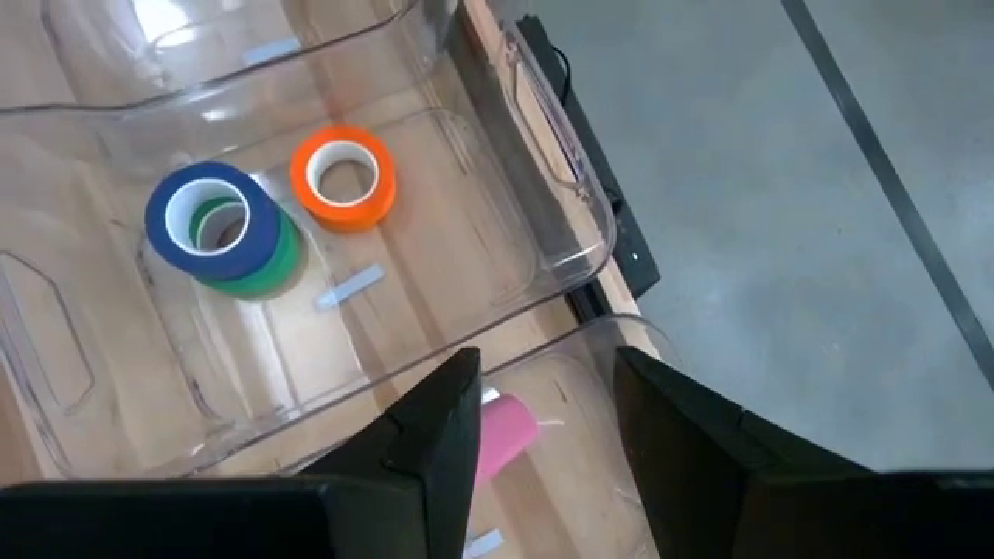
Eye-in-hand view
Query: Which way must you shift to be aligned with the orange tape roll @ (344, 176): left or right?
1) left 2) right
Result: 1) left
Query: wrist cam: the orange tape roll @ (344, 176) above or below the jaws' center line, how far
(Unit: meters)
Result: Up: 0.003 m.
Query: Camera-to-orange tape roll @ (344, 176) range?
1) 0.335 m 2) 0.196 m
Result: 1) 0.335 m
